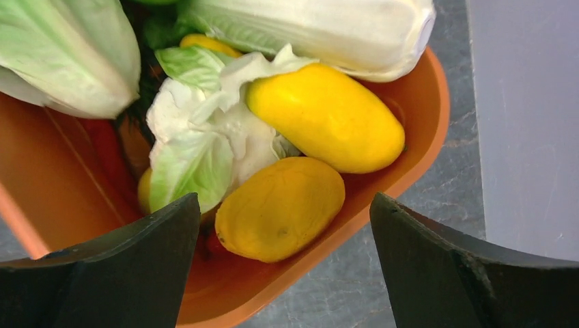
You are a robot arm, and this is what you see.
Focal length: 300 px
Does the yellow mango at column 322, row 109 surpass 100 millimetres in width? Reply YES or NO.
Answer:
NO
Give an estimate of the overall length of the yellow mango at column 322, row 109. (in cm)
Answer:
10.1 centimetres
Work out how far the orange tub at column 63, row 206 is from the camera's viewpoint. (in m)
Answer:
0.175 metres
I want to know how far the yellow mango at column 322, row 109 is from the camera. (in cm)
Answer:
19.7 centimetres
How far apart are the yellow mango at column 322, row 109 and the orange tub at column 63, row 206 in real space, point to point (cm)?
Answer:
17.1 centimetres
